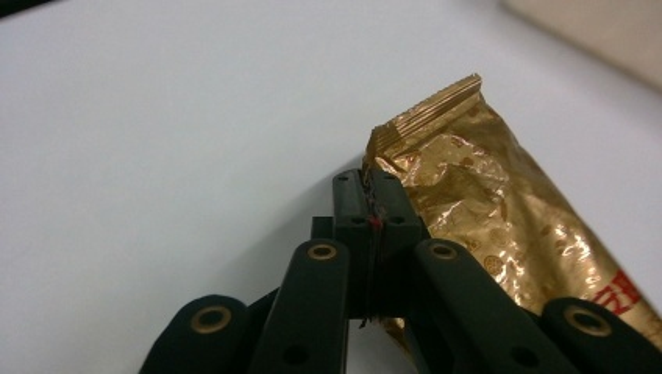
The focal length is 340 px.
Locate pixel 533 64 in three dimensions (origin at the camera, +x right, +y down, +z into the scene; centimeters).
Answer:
(13.2, -7.9, 21.7)

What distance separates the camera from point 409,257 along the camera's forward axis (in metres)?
0.076

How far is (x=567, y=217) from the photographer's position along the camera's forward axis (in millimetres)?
103

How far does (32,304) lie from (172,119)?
0.103 metres

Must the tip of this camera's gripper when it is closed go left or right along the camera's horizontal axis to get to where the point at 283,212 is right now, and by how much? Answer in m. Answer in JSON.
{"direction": "left", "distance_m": 0.032}

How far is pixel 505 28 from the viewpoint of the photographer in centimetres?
23.5

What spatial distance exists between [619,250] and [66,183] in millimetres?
260

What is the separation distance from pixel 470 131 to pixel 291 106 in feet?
0.344

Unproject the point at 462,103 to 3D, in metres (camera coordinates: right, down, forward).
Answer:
(0.048, -0.030, 0.122)

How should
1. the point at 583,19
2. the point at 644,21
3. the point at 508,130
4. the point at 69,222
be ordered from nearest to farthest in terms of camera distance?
the point at 508,130
the point at 69,222
the point at 644,21
the point at 583,19

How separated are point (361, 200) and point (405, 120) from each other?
0.125 ft

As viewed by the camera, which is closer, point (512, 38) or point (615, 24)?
point (615, 24)

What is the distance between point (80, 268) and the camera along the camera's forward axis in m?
0.141

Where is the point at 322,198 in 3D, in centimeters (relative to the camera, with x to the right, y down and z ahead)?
(-0.3, 0.6, 16.2)

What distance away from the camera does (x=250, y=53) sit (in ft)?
0.702

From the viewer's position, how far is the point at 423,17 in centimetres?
23.9

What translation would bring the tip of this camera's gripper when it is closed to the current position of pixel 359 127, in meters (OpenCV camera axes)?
(0.006, -0.039, 0.073)

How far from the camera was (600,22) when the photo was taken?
0.204 metres

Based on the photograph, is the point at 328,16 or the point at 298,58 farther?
the point at 328,16

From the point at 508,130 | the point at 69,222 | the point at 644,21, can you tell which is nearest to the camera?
the point at 508,130

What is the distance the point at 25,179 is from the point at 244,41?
5.59 inches

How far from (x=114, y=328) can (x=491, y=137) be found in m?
0.157

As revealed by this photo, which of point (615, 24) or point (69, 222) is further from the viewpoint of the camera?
point (615, 24)

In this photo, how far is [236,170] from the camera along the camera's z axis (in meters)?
0.168

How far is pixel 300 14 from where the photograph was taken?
0.778 feet

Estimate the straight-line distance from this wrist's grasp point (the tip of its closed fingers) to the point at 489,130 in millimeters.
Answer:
54

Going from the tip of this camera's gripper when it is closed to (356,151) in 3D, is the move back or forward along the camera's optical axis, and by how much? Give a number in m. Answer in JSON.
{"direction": "forward", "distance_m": 0.064}
